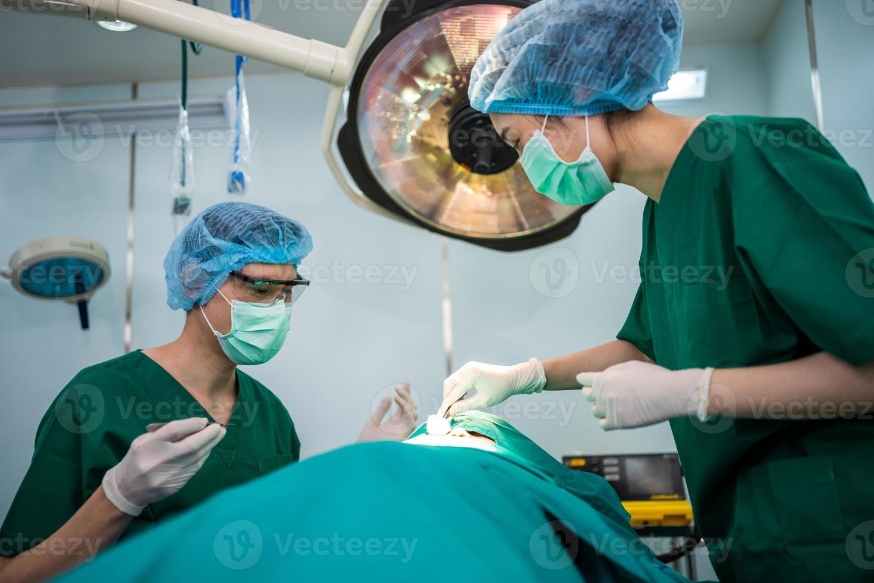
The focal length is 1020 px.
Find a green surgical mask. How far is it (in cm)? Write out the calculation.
Pixel: (565, 173)
Edge pixels: (522, 150), (608, 193)
Span in the image = √((608 - 522)² + (193 - 150)²) = 96 px
True span ≈ 13.8 cm
Depth = focal length × true span / span in the image = 1020 × 13.8 / 96 = 146.6 cm
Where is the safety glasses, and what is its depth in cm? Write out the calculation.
Pixel: (267, 290)
Edge pixels: (232, 286), (302, 291)
Span in the image = √((302 - 232)² + (291 - 286)²) = 70 px
True span ≈ 12.4 cm
Depth = focal length × true span / span in the image = 1020 × 12.4 / 70 = 180.7 cm
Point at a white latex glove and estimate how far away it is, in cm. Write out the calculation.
Pixel: (645, 394)
Edge pixels: (584, 396), (708, 392)
Span in the image = √((708 - 584)² + (396 - 392)²) = 124 px
True span ≈ 15.9 cm
Depth = focal length × true span / span in the image = 1020 × 15.9 / 124 = 130.8 cm
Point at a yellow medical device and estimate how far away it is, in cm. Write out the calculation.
Pixel: (643, 486)
Edge pixels: (565, 456), (691, 512)
Span in the image = √((691 - 565)² + (512 - 456)²) = 138 px
True span ≈ 29.5 cm
Depth = focal length × true span / span in the image = 1020 × 29.5 / 138 = 218.0 cm
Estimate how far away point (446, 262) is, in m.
2.582
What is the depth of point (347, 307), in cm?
257.5
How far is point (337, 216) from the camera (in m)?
2.625
